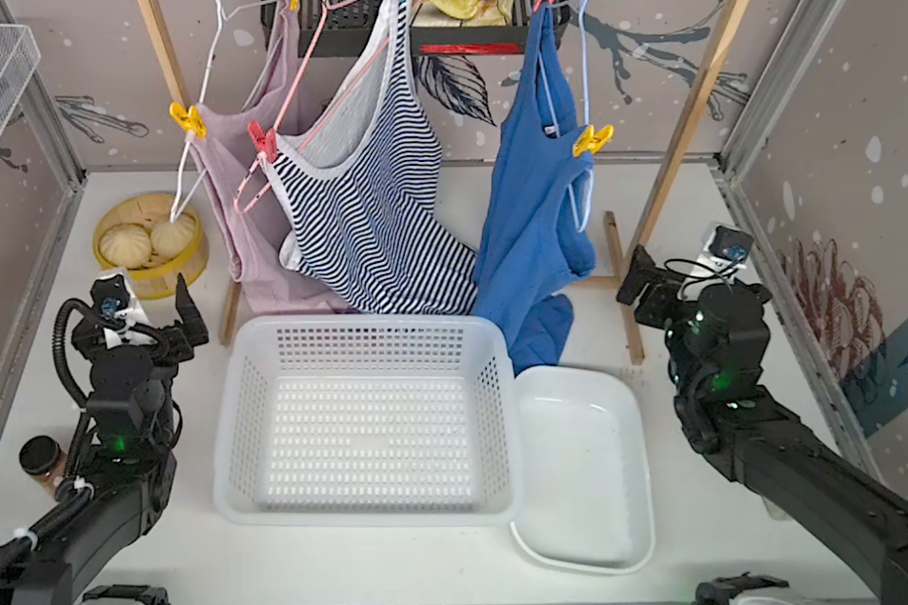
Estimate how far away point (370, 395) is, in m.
0.955
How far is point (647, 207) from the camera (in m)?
0.936
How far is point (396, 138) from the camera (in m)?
0.963
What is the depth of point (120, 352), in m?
0.669
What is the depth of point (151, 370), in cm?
65.6
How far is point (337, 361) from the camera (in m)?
0.955
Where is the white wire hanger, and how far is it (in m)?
(177, 204), 0.643 m
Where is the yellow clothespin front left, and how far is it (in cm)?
(194, 123), 64.9 cm
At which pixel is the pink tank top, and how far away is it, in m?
(245, 184), 0.674 m
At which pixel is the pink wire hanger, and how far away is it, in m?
(327, 6), 0.695 m
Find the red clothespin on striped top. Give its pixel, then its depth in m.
(269, 146), 0.671 m
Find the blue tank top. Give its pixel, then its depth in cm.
(539, 240), 77.6 cm
